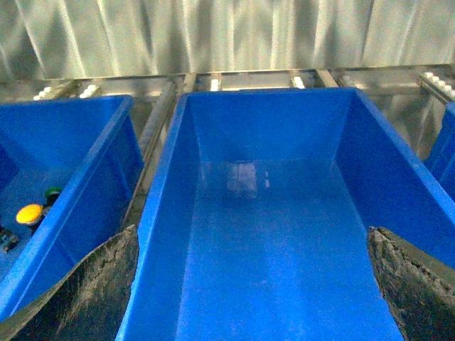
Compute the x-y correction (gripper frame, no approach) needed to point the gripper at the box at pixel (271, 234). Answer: 6.8cm right; 27.6cm down
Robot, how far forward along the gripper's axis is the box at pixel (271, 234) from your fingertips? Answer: 30.8cm
